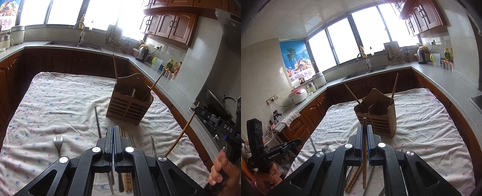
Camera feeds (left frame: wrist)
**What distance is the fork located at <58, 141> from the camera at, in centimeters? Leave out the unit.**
24.1

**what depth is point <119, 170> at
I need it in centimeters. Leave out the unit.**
6.7

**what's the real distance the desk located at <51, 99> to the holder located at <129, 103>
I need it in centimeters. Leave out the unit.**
31.8

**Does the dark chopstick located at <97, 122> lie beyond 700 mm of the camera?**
No

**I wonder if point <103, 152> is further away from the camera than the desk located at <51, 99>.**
No

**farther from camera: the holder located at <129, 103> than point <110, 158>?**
Yes

